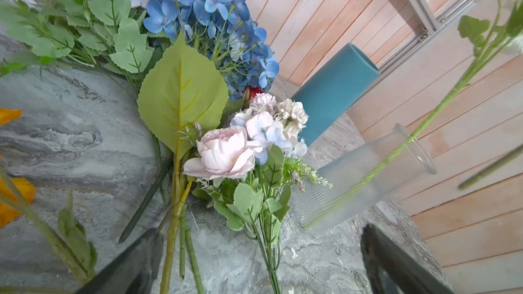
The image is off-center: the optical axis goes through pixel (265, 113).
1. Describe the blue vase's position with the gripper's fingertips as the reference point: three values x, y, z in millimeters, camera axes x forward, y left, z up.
(241, -125, 103)
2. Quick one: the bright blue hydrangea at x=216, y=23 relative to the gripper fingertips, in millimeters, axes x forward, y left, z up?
(181, 58, 175)
